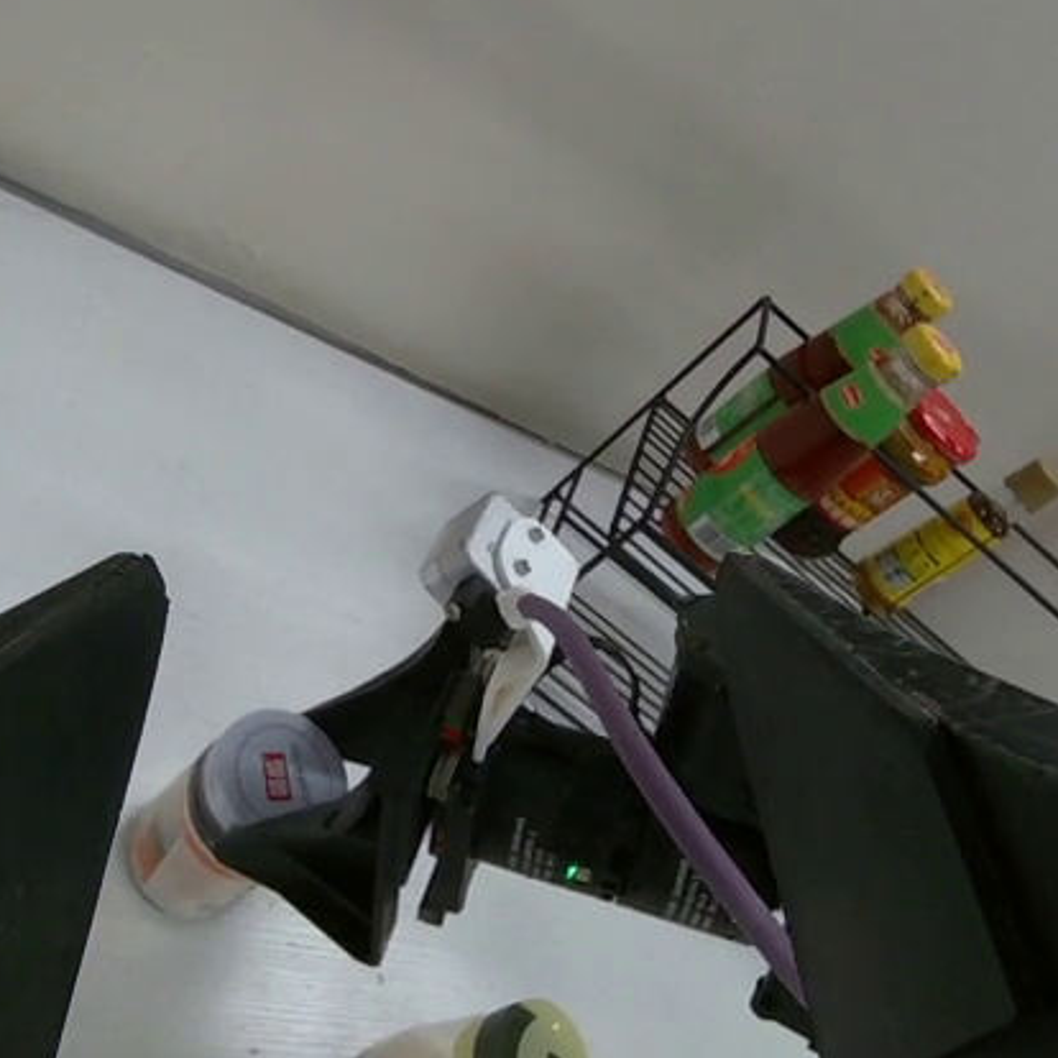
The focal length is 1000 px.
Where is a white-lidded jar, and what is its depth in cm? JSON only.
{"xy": [274, 767], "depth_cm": 41.1}
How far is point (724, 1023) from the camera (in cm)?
59.7
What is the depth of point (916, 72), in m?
0.666
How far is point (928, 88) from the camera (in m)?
0.675
